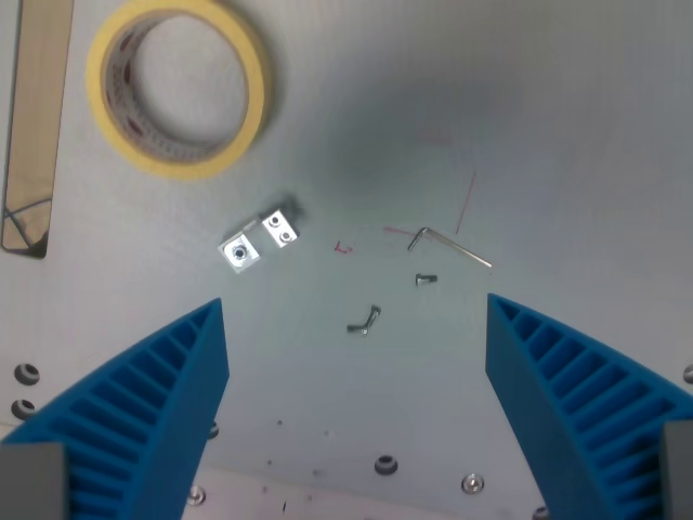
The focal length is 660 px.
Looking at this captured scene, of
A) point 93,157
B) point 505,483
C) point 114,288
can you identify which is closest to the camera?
point 93,157

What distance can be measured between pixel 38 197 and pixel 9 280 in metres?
0.065

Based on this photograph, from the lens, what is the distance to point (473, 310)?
46.7 centimetres

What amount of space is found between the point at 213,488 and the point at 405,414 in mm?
161

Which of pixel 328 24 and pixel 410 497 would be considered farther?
pixel 410 497

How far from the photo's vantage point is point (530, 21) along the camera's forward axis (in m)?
0.401

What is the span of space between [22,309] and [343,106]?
0.265 m

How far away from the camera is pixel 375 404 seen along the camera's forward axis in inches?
19.39

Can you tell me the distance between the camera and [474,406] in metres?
0.494

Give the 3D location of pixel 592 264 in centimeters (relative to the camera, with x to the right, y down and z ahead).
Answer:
(16.9, -0.7, 45.7)

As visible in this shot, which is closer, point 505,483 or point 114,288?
point 114,288

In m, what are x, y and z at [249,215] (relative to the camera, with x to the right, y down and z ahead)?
(-0.066, -0.040, 0.441)

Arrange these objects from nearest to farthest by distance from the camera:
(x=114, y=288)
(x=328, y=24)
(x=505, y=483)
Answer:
1. (x=328, y=24)
2. (x=114, y=288)
3. (x=505, y=483)

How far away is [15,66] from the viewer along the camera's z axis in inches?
15.95

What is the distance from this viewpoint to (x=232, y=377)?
0.483 meters

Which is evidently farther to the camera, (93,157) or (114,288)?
(114,288)

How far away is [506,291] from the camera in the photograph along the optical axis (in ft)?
1.519

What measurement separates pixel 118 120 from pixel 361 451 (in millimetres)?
294

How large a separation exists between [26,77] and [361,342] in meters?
0.277

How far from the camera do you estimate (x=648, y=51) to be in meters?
0.408

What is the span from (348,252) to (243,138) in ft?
0.379

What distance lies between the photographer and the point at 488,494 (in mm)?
520

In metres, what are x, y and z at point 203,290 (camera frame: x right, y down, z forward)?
(-0.101, 0.011, 0.460)
